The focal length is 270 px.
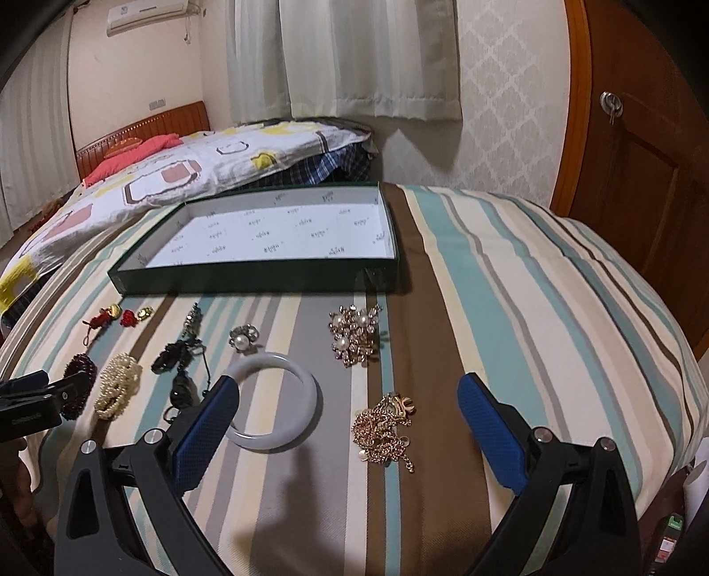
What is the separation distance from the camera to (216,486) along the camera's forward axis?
0.115m

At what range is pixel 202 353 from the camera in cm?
19.0

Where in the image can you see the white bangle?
(277,406)

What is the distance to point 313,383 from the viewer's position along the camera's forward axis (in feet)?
0.538

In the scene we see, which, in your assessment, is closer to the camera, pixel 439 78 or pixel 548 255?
pixel 548 255

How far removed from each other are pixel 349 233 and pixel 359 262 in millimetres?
111

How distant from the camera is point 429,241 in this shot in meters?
0.297

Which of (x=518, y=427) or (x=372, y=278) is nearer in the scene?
(x=518, y=427)

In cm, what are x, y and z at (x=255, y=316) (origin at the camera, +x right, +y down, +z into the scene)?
(-7.6, 1.1, 21.9)

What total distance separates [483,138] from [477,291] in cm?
71.5

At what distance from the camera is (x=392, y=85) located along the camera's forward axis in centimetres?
69.5

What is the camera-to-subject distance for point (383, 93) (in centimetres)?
75.0

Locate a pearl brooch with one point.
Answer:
(354, 334)

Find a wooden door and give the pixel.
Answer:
[638, 146]

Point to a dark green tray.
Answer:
(248, 276)

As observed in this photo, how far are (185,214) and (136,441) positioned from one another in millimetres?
380

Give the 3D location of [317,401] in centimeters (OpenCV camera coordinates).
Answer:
(-1.8, 6.1, 16.1)

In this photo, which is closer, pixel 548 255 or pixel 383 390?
pixel 383 390

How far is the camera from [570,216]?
0.557m

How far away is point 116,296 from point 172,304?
0.115m

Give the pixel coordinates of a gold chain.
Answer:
(383, 425)

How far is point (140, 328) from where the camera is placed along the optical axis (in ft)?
0.688

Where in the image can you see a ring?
[243, 339]
